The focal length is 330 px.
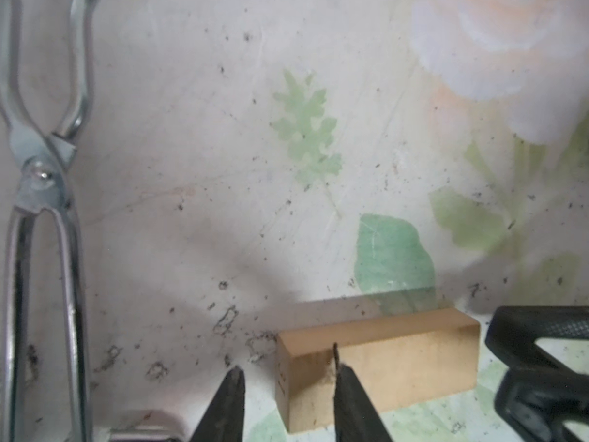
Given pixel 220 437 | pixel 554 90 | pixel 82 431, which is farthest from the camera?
pixel 554 90

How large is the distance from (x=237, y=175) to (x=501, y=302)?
126 mm

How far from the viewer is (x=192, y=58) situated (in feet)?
0.301

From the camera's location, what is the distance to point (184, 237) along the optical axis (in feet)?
0.323

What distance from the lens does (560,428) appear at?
3.65 inches

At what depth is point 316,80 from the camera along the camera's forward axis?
0.104 meters

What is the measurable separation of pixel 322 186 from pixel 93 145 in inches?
2.70

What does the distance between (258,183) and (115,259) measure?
0.046 metres

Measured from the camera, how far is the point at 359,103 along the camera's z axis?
0.362ft

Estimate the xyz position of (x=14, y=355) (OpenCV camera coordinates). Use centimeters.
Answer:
(-7.1, 3.2, 8.4)

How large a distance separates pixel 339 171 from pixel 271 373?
0.069m

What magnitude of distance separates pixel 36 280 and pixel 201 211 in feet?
0.150

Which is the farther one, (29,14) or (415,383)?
(415,383)

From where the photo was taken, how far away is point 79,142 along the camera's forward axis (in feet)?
0.282

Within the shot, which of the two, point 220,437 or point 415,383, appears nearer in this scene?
point 220,437

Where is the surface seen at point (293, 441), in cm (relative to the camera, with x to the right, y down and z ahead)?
(-0.1, 7.4, 12.2)

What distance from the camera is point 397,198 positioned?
0.121 metres

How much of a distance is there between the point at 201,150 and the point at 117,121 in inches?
0.91

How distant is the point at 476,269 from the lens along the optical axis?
0.138 metres

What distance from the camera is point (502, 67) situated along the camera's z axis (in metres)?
0.128

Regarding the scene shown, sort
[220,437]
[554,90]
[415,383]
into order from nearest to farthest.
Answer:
[220,437], [415,383], [554,90]

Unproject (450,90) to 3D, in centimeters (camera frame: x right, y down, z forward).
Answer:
(5.9, -4.7, 12.2)

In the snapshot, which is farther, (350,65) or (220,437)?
(350,65)
